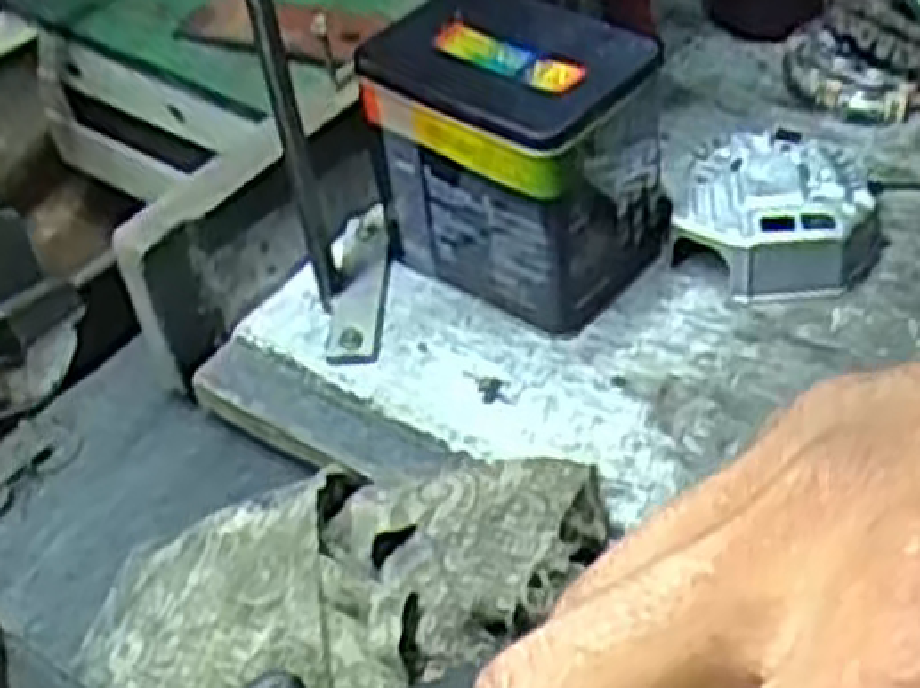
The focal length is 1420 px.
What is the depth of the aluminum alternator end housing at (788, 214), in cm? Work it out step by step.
Opposite edges: (672, 214), (879, 214)
True span ≈ 10.8 cm
Span in pixels = 879 - 672 = 207 px
Distance = focal length × true span / span in pixels = 1420 × 10.8 / 207 = 74.1 cm
